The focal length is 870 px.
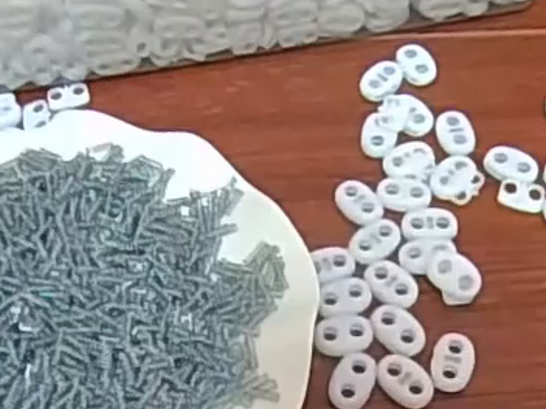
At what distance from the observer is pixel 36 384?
31.1 centimetres

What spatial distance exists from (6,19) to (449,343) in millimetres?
223

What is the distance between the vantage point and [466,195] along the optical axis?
1.187 ft

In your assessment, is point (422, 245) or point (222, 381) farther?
point (422, 245)

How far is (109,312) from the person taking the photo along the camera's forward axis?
0.321 meters

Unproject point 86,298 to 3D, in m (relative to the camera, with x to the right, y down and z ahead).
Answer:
(-0.069, 0.035, 0.324)

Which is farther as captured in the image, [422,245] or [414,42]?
[414,42]

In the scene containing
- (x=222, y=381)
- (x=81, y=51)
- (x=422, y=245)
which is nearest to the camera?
(x=222, y=381)

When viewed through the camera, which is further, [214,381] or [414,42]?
[414,42]

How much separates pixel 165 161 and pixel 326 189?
0.068m

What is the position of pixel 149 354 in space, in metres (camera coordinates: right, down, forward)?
(-0.044, 0.054, 0.314)

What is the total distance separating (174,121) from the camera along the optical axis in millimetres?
404

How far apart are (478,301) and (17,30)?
22.2 cm

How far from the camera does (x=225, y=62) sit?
1.357 ft

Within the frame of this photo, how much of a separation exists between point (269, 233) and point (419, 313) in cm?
6.6

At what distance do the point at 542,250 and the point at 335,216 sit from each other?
8.4cm

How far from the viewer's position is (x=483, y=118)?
38.7 cm

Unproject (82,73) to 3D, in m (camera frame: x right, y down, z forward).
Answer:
(-0.087, -0.060, 0.405)

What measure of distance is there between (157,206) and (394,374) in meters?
0.112

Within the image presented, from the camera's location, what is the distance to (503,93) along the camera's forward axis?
0.392 metres

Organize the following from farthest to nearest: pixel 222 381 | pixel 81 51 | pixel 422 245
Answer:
1. pixel 81 51
2. pixel 422 245
3. pixel 222 381

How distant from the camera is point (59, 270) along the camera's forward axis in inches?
13.00

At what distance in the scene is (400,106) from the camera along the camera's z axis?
1.247 feet
